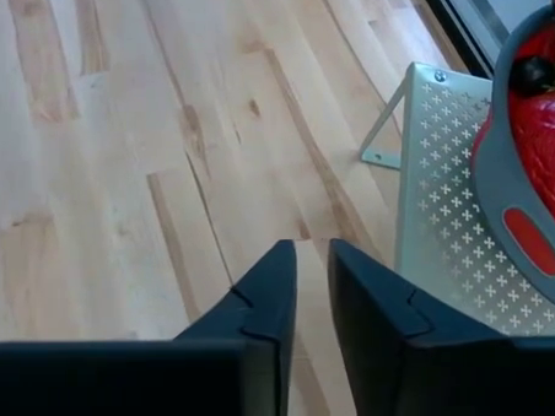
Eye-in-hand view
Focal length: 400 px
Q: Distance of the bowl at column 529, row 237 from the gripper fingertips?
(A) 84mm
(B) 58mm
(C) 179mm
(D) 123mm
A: (D) 123mm
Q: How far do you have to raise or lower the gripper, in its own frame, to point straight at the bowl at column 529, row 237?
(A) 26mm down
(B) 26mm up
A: (A) 26mm down
